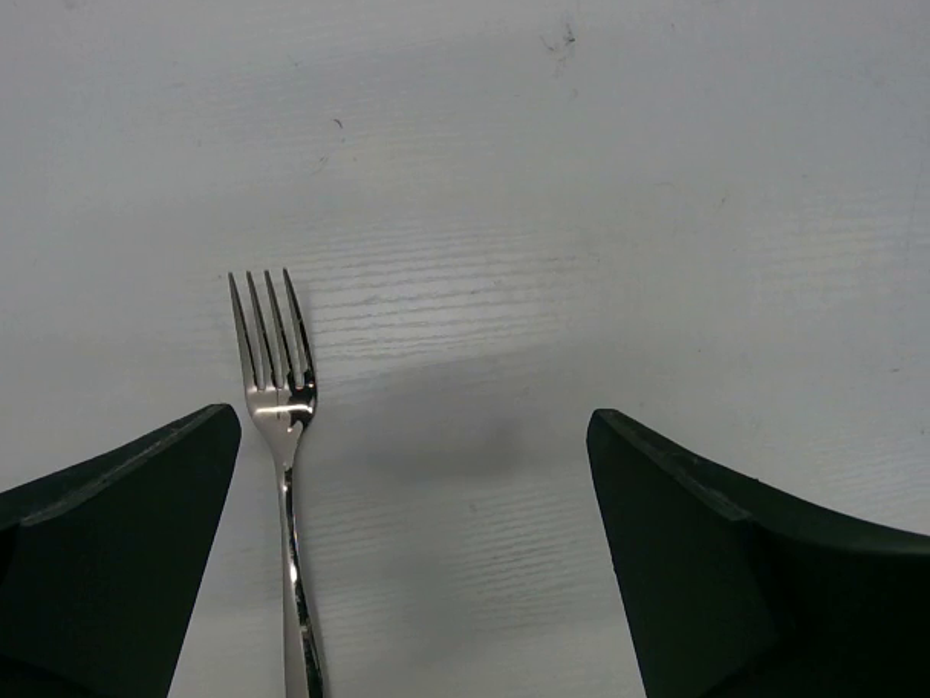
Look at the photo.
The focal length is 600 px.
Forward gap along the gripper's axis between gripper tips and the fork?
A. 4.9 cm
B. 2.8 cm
A.
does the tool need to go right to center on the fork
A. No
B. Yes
A.
